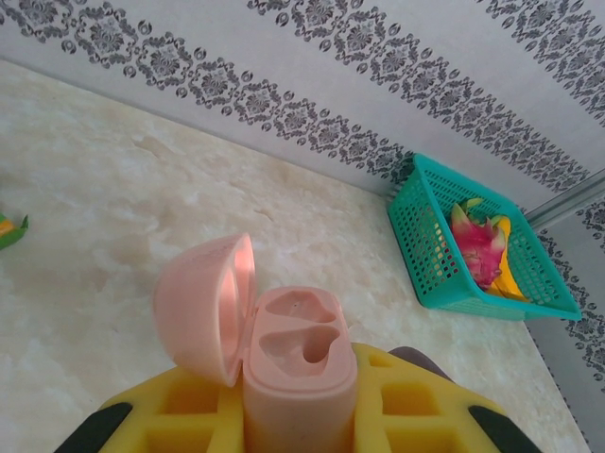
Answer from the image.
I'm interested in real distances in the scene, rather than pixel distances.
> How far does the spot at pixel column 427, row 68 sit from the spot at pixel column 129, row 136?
about 37.9 cm
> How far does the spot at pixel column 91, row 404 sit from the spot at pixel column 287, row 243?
about 27.4 cm
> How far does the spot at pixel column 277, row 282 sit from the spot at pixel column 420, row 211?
about 27.6 cm
